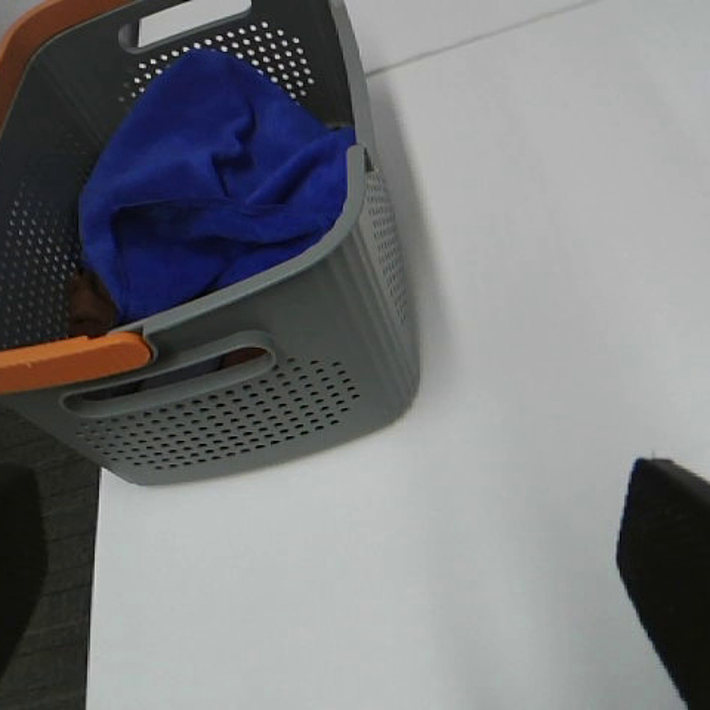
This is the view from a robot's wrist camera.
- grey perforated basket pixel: (262,401)
